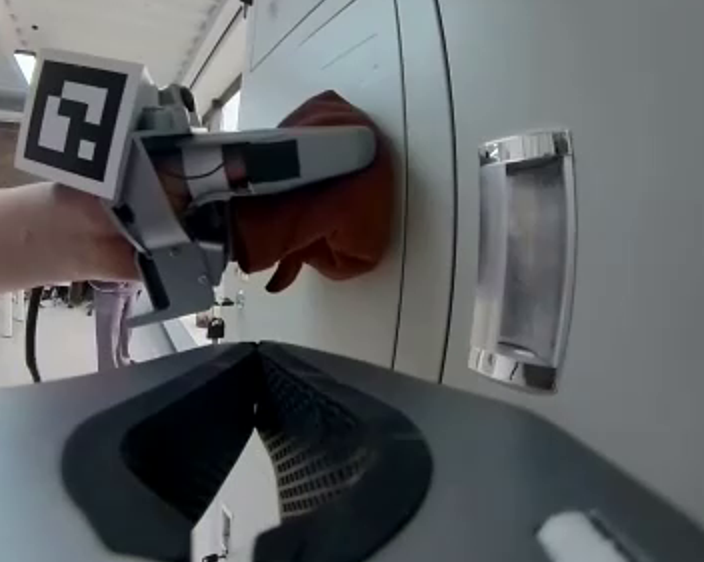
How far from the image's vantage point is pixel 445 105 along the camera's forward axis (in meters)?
0.14

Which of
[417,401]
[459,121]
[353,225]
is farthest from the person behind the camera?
[353,225]

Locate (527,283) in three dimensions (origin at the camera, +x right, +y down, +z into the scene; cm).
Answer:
(7.1, 0.3, 12.5)

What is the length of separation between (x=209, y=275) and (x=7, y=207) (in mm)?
134

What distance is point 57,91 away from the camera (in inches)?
2.81

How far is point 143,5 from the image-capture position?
4.258 feet

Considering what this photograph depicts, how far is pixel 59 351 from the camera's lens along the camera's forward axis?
2128 mm

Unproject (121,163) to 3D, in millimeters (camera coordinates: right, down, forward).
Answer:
(-95, -46, 94)

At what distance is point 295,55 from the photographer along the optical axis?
0.778ft

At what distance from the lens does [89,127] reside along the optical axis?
0.08m

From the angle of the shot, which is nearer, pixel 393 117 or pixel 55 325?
pixel 393 117

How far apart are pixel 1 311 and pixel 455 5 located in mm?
4229

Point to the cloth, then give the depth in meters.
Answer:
(331, 207), 0.160 meters

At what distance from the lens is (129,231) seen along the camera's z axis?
11.3 cm

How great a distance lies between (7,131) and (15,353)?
3.27 meters

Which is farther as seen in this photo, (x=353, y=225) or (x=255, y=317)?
(x=255, y=317)

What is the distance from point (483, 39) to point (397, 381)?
153 millimetres

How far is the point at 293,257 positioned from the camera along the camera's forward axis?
0.581ft
